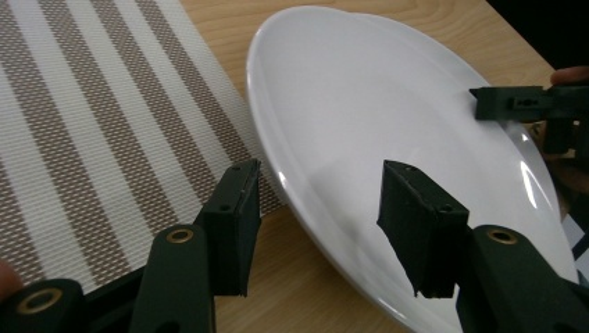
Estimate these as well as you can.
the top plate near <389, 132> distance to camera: 18.1 cm
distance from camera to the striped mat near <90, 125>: 12.8 cm
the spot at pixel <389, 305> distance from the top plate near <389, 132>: 11.7 cm
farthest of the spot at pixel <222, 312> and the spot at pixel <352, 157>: The spot at pixel <352, 157>
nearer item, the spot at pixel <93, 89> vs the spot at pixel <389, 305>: The spot at pixel <389, 305>
